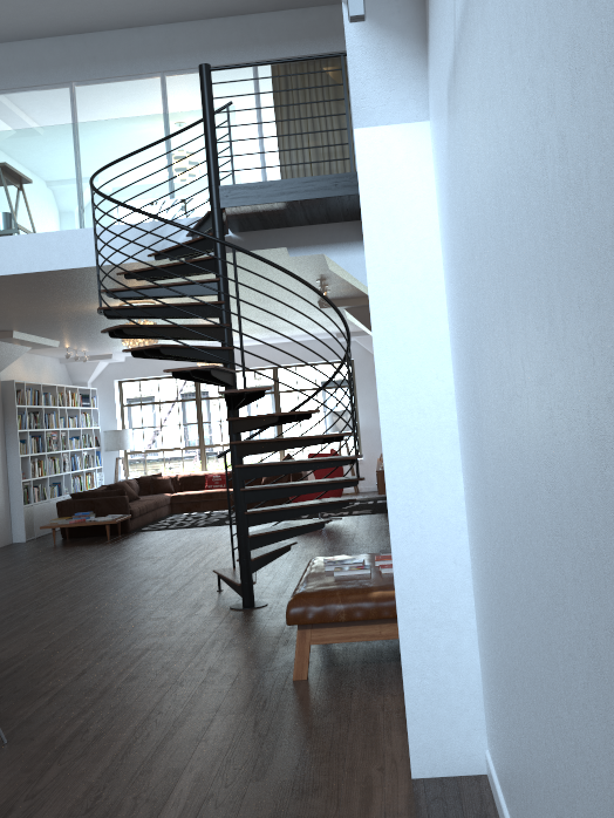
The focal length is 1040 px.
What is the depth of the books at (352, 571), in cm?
639.8
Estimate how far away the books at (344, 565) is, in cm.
666.6
